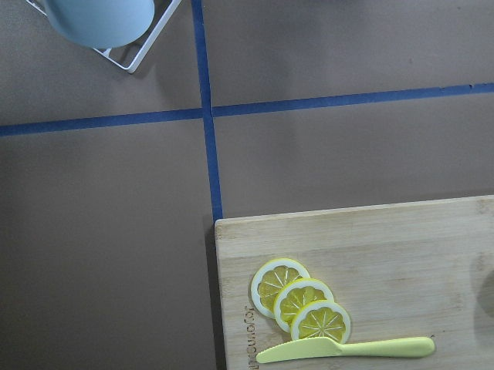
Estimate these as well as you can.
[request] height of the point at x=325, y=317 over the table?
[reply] 20 millimeters
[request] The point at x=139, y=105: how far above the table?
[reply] 0 millimeters
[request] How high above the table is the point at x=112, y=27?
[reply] 104 millimeters
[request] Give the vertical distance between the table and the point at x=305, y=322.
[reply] 21 millimeters
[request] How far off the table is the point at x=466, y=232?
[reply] 16 millimeters
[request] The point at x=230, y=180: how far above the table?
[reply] 0 millimeters
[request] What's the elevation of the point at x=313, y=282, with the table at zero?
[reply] 20 millimeters
